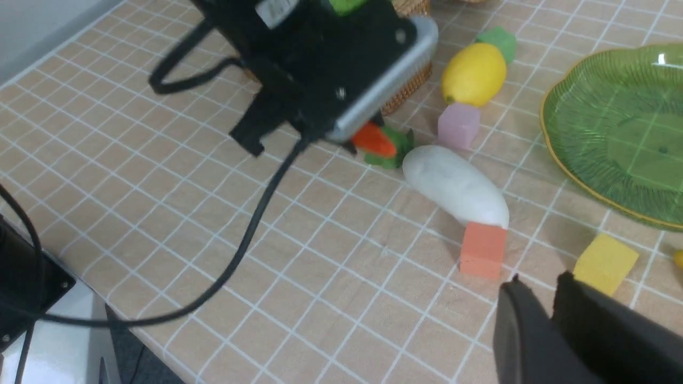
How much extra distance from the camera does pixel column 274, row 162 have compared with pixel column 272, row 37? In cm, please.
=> 31.0 cm
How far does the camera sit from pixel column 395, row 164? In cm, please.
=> 54.3 cm
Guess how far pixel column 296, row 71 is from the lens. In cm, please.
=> 28.0 cm
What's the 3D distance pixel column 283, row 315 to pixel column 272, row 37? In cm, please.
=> 27.7 cm
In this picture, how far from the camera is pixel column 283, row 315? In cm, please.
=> 46.6 cm
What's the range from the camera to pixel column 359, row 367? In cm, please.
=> 42.3 cm
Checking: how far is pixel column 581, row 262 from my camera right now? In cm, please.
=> 41.4 cm
